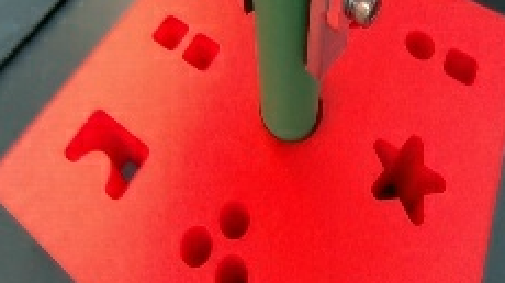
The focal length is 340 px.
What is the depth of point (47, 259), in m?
0.208
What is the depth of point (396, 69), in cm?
20.4
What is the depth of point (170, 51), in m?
0.211
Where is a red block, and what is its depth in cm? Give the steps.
Pixel: (154, 178)
Edge pixels: (39, 116), (495, 198)
Size in the image = sqrt((495 - 39)^2 + (198 - 116)^2) = 463 px
True size: about 24.5 cm
Depth = focal length * true size / size in the image = 340 * 24.5 / 463 = 18.0 cm
